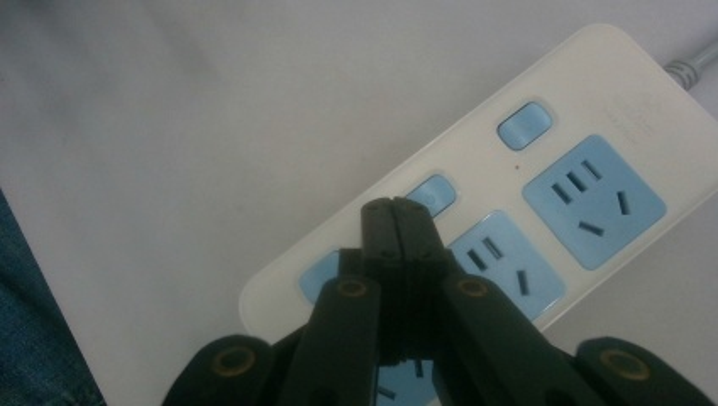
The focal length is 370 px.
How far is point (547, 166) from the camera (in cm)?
12.3
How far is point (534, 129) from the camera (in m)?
0.125
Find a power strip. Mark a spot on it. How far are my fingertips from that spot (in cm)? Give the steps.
Where the fingertips would meet: at (387, 224), depth ~ 11.2 cm
Power strip: at (571, 168), depth ~ 12.2 cm
Ahead = object depth - fingertip depth = 12.2 - 11.2 = 1.0 cm
Right of the fingertips ~ 6.2 cm
Down from the fingertips ~ -1.8 cm
Total distance = sqrt(ahead**2 + right**2 + down**2) = sqrt(1.0**2 + 6.2**2 + (-1.8)**2) = 6.5 cm
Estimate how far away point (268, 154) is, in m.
0.162
